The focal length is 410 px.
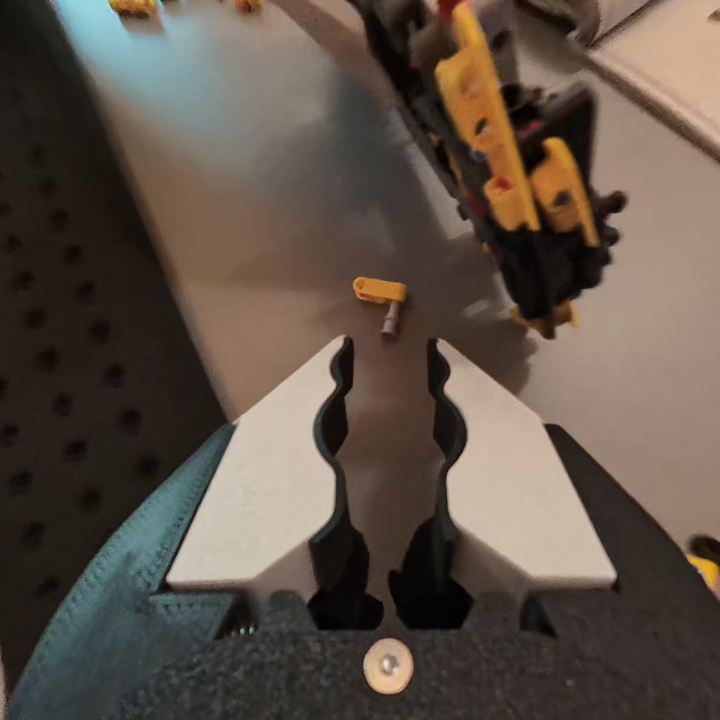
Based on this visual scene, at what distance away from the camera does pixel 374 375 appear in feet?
0.580

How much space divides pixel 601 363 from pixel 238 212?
18.5cm

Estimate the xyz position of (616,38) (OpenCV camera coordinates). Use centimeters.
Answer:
(13.1, -16.1, 20.4)

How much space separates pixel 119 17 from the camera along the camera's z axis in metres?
0.276

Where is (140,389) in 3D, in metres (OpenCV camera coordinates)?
(-0.086, 0.013, 0.171)

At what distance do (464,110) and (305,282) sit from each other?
0.127 metres

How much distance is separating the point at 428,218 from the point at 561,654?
0.598 feet

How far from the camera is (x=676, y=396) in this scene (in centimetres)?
15.1

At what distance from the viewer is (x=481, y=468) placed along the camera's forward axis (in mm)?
79

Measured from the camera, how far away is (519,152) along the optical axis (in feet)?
0.262

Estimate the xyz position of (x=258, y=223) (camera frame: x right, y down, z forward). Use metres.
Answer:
(-0.048, -0.066, 0.212)

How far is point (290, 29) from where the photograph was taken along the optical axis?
0.819 feet

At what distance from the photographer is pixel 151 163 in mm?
235

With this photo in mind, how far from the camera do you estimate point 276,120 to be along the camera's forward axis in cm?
23.0

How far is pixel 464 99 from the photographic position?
77 mm

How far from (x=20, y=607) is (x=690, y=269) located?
292 millimetres

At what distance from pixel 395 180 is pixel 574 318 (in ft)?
0.398
